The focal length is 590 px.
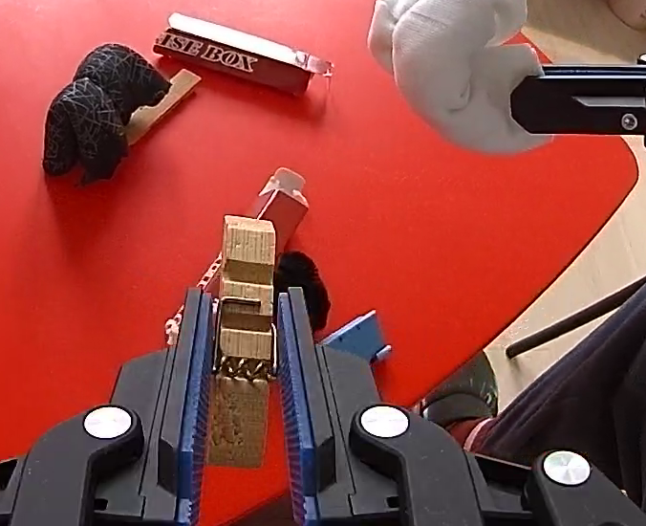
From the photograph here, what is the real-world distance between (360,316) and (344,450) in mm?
155

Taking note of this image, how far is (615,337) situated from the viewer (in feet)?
1.24

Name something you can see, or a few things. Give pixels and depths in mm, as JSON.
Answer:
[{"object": "wooden clip", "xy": [246, 284], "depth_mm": 129}]

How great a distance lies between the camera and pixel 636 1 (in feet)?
4.86

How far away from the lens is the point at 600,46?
141.8cm

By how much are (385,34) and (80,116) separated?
0.402ft

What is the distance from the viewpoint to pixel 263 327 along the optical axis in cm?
12.5

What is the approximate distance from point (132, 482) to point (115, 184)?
0.20 m

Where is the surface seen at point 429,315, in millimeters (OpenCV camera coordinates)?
(47, 24, 258)

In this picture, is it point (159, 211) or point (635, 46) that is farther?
point (635, 46)

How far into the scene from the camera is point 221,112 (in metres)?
0.28

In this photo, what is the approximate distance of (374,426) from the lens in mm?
83

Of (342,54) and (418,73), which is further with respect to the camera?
(342,54)

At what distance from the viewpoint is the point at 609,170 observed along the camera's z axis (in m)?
0.35

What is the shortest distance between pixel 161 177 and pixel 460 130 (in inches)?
5.53

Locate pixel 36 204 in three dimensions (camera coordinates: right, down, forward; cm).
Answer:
(-12.2, -2.2, 23.0)

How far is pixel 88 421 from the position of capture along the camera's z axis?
0.08 metres

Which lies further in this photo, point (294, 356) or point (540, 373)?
point (540, 373)
